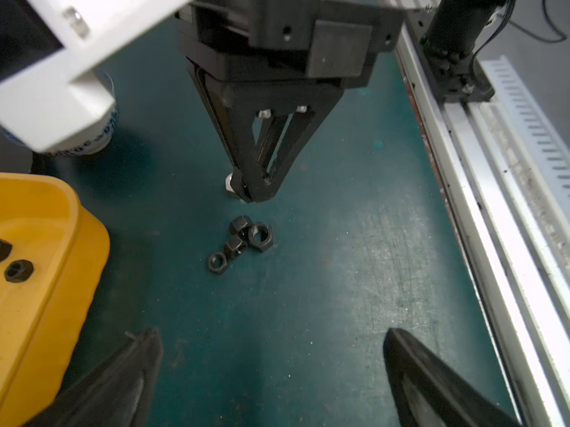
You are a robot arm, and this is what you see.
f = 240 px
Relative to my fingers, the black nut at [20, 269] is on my left.
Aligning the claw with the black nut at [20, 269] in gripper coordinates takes 23.1 centimetres left and 5.8 centimetres down.
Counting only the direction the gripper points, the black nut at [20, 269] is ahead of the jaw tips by 10.9 centimetres.
